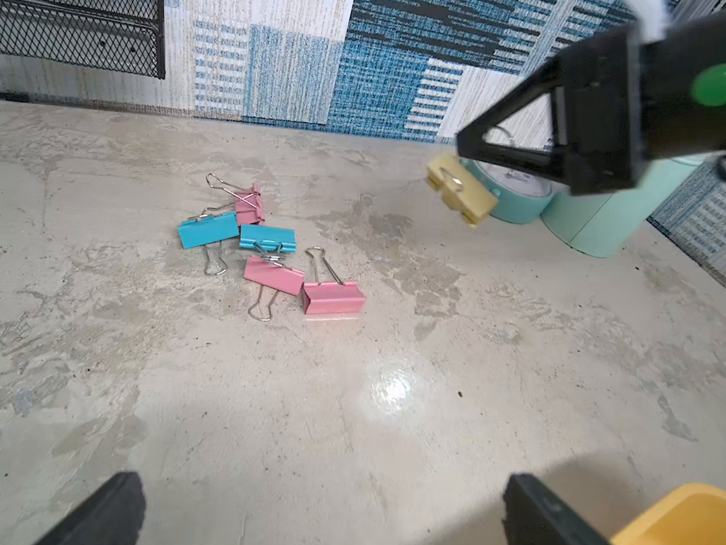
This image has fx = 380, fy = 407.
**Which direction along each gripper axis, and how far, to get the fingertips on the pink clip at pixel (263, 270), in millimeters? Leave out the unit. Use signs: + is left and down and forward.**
(54, 55, 229)

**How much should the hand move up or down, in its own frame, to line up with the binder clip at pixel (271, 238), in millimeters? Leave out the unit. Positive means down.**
40

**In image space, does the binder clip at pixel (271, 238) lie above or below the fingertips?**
above

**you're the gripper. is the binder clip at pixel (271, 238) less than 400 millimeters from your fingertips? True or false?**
true

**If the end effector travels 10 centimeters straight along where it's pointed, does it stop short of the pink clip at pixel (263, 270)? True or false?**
true

